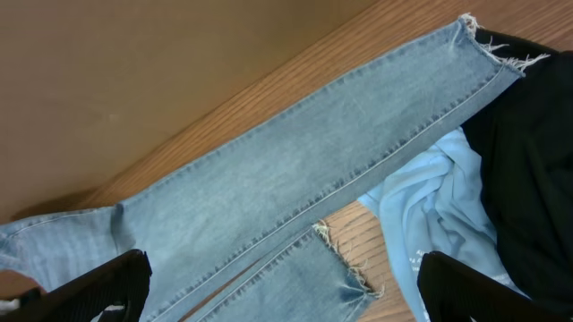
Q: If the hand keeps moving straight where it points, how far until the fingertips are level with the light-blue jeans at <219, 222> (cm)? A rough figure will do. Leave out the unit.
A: 31
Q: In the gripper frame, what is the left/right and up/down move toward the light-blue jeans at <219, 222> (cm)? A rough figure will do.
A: 10 to the left; 21 down
